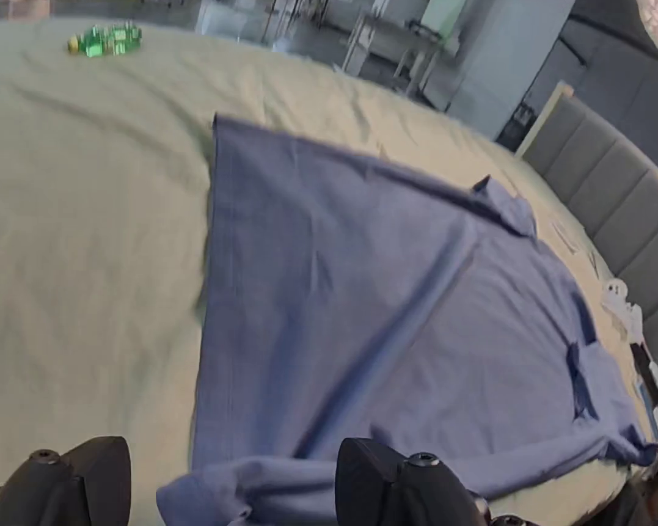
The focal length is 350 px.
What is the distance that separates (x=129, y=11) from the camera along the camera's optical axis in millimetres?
3125

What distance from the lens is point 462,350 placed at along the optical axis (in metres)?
0.30

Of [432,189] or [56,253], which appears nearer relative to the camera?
[56,253]

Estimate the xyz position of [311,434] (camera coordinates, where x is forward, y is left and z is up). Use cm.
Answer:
(18.9, 0.6, -10.0)

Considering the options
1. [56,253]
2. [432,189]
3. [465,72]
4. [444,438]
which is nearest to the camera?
[56,253]

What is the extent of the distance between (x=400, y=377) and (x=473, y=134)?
1.14m

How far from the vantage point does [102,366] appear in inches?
6.06

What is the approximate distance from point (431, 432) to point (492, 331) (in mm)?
164

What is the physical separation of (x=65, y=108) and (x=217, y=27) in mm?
4195

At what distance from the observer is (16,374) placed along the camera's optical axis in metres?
0.12

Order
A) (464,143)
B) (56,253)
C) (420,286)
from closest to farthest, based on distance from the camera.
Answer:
(56,253) → (420,286) → (464,143)

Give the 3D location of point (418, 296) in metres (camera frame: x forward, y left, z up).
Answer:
(0.321, -0.084, -0.030)

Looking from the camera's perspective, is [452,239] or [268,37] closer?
[452,239]

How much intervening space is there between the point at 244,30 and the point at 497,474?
15.603 ft

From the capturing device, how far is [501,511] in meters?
0.21

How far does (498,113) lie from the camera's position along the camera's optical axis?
2769mm

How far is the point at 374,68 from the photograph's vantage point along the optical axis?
4372 mm

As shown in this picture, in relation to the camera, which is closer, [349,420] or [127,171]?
[349,420]

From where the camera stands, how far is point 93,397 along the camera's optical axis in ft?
0.46

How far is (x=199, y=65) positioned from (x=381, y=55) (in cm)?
573.4

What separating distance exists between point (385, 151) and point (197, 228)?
0.40m

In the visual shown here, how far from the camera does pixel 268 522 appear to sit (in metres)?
0.14

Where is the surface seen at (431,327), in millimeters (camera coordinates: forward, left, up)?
(305, -94, -55)
